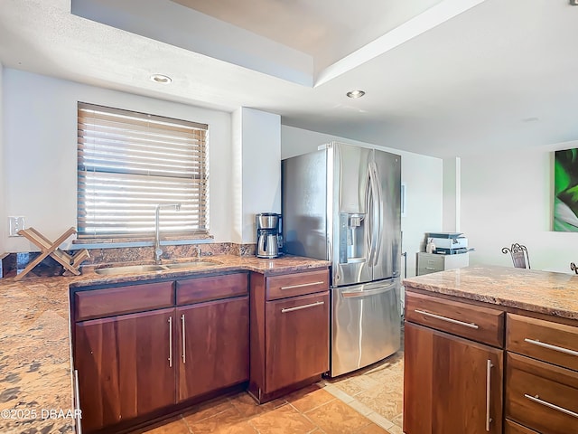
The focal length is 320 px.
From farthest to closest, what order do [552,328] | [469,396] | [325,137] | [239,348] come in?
[325,137]
[239,348]
[469,396]
[552,328]

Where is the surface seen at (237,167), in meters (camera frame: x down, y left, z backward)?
(-0.43, 0.45, -2.73)

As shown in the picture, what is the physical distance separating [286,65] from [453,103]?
139 cm

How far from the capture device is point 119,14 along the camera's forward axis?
4.95ft

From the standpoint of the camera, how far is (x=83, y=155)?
221 centimetres

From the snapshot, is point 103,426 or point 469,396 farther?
point 103,426

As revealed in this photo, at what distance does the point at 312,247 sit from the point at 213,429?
1394mm

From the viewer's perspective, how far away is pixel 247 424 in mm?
1920

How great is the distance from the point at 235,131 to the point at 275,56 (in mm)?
860

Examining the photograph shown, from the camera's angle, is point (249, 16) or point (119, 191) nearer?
point (249, 16)

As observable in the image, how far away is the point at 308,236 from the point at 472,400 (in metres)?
1.52

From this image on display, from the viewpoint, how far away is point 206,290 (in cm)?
206

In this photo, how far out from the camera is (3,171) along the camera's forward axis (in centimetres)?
190

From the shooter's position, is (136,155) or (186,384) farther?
(136,155)

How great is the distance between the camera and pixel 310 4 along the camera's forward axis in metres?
1.71

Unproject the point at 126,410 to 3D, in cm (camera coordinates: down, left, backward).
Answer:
(110, 92, -180)

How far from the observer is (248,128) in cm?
271

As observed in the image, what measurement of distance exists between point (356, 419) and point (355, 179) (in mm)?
1676

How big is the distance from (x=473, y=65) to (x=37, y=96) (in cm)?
271

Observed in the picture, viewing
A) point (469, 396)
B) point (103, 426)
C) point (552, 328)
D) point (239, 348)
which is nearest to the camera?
point (552, 328)

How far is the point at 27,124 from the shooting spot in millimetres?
1997

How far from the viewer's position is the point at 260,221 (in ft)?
8.68

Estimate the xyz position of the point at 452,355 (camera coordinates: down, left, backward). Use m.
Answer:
(0.66, -0.79, -1.51)
